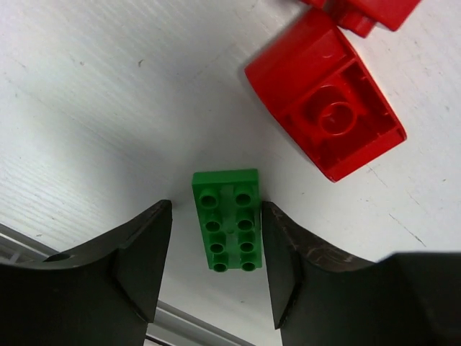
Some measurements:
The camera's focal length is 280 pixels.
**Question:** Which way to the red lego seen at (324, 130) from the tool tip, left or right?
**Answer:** Right.

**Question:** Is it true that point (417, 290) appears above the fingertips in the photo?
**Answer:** No.

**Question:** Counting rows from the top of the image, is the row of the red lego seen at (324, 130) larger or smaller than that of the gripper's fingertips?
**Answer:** Smaller.

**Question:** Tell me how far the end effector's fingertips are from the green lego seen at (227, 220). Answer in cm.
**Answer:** 1.0 centimetres.

